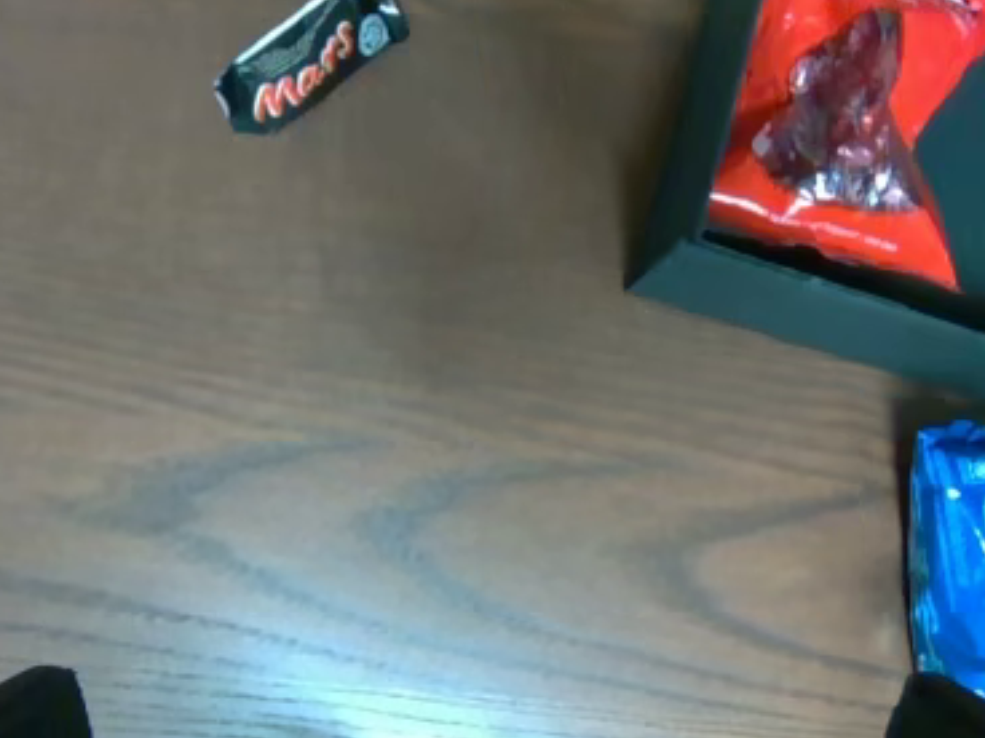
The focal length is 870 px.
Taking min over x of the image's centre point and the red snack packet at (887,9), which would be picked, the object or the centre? the centre
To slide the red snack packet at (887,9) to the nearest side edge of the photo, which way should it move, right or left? right
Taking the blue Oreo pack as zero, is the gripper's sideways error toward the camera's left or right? left
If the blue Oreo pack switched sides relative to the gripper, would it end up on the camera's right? no
